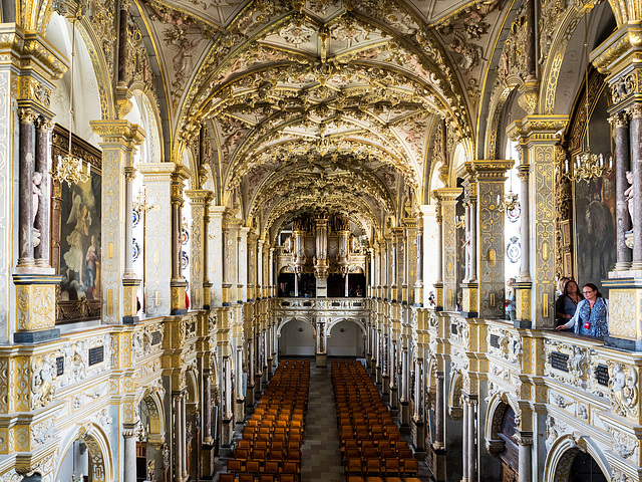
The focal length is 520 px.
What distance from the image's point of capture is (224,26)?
11.0 m

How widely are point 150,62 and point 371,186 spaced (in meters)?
15.8

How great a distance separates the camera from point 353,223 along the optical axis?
1698 inches

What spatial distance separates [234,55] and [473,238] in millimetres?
6785

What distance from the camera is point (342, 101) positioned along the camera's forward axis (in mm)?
16078

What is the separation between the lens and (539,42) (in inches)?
335

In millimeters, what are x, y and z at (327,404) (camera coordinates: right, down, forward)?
(364, 9098, 28984)

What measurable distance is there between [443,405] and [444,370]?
1.22m

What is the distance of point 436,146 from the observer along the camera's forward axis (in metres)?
16.0

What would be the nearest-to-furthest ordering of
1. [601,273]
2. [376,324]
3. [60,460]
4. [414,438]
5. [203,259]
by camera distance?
1. [60,460]
2. [601,273]
3. [203,259]
4. [414,438]
5. [376,324]

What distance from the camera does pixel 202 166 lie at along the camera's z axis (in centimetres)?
1547

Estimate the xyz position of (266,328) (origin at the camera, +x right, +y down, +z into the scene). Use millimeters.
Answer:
(-3537, 5678, 33594)

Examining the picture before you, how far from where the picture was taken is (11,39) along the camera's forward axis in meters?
5.61

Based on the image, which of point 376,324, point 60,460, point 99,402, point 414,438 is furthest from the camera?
point 376,324

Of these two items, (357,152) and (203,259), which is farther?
(357,152)

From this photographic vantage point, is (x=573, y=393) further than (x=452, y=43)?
No

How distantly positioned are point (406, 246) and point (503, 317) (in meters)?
9.83

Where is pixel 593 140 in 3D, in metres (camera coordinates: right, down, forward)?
(5.75, -2.13, 10.96)

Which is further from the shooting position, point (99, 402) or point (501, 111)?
point (501, 111)

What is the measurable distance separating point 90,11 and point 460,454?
46.4 ft

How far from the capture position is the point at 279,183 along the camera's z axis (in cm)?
2781

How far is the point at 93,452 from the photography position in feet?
27.5

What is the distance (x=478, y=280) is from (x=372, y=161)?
13.0 meters
